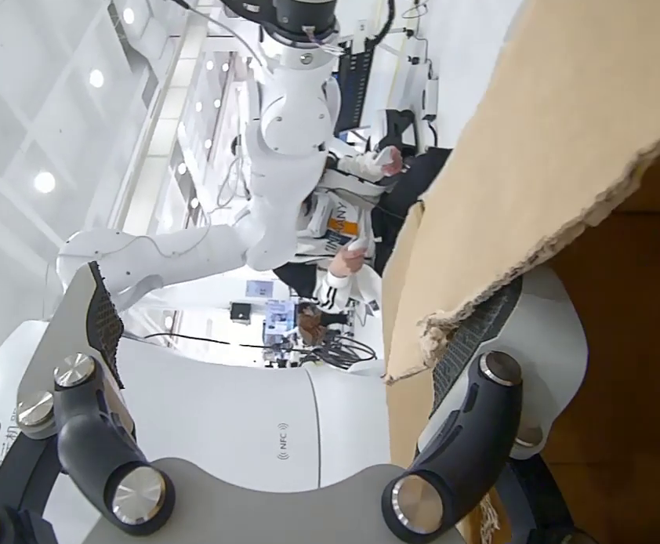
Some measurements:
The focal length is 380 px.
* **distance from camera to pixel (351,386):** 48.7 cm
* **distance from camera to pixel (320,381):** 49.3 cm
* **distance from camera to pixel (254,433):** 43.7 cm
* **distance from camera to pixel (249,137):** 40.4 cm
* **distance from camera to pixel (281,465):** 42.0 cm
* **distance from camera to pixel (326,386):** 48.6 cm
